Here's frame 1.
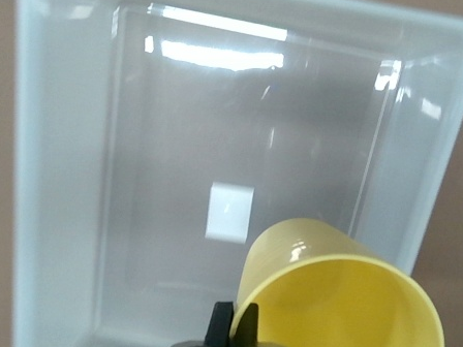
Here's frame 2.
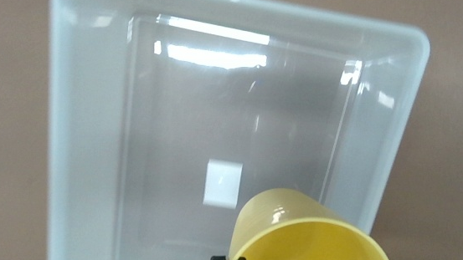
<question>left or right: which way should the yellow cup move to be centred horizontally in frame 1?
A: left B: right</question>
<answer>A: left</answer>
